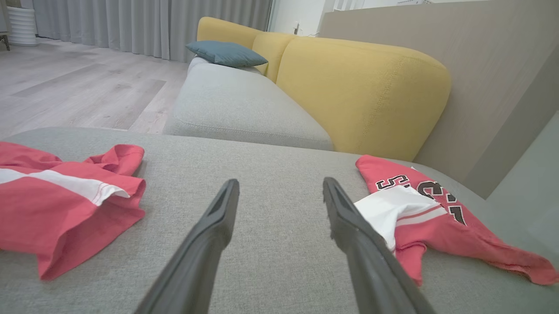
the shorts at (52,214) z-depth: 6.7 in
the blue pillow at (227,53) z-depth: 61.1 in
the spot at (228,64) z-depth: 60.4 in
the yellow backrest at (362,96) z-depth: 27.9 in
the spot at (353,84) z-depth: 29.9 in
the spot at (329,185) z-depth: 3.7 in
